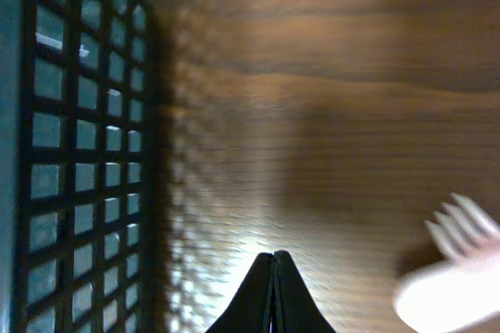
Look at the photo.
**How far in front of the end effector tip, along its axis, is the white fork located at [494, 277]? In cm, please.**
Still 2.4 centimetres.

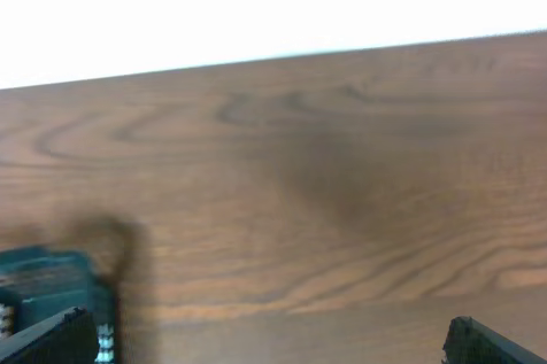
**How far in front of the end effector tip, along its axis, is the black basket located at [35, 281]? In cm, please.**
Still 22.8 centimetres.

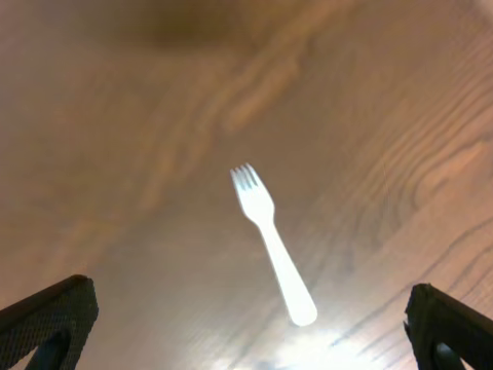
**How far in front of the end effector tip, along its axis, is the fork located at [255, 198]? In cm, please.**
Still 20.5 centimetres.

